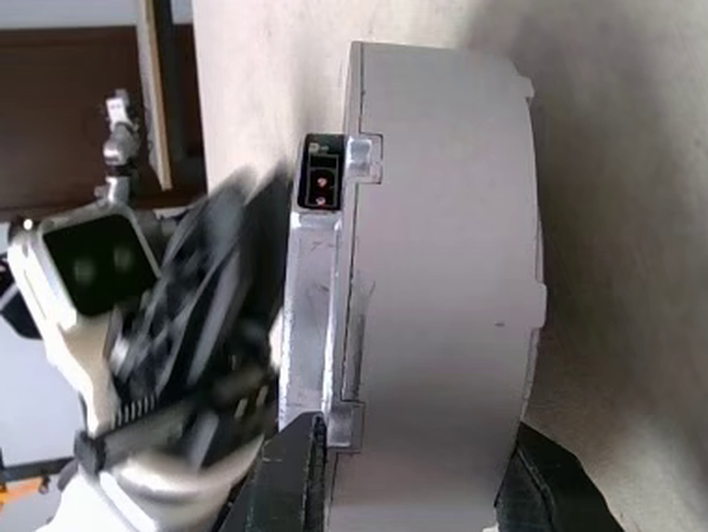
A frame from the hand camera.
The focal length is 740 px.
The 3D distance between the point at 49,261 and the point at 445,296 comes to 21.9 cm.
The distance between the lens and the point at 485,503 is 9.0 cm.
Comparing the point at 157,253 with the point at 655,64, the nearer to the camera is the point at 655,64.
